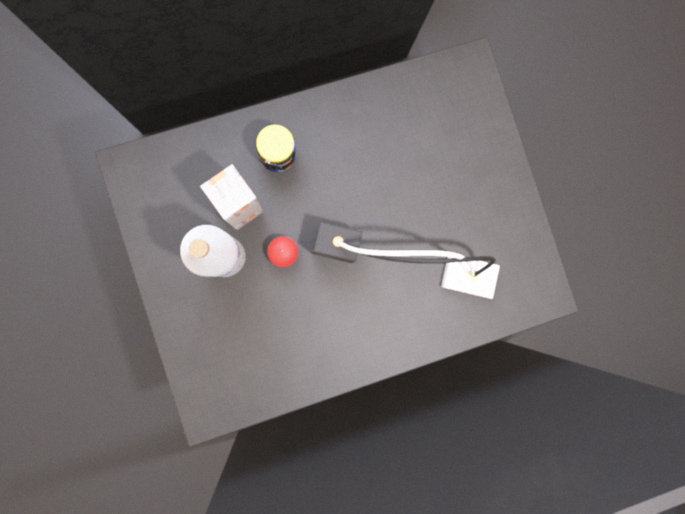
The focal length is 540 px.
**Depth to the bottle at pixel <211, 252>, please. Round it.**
89 centimeters

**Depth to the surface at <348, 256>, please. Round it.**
109 centimeters

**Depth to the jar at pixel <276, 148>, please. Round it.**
108 centimeters

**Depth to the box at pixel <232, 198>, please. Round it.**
97 centimeters

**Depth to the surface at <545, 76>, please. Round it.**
191 centimeters

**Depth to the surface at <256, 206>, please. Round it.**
106 centimeters

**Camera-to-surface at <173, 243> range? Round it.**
116 centimeters

